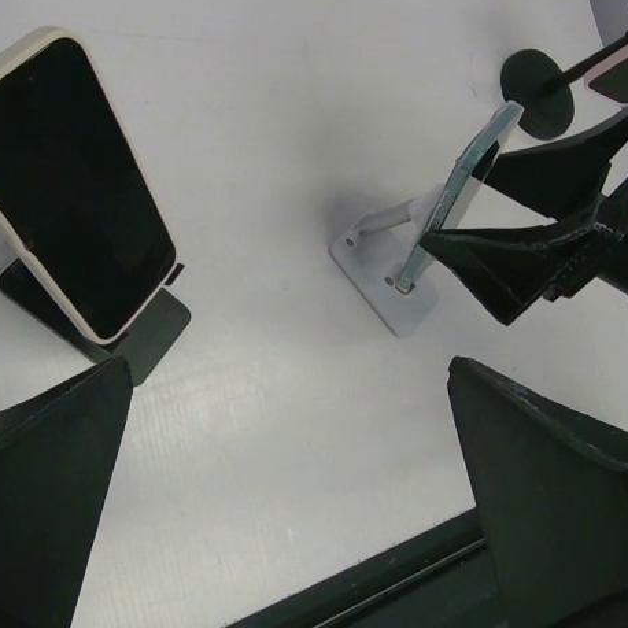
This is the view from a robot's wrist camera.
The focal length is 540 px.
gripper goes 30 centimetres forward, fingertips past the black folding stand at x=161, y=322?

yes

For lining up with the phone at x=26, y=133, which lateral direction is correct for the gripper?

left

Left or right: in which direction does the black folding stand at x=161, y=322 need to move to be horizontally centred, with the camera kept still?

right

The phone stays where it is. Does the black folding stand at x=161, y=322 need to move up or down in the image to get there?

up

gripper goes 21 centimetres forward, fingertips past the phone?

yes

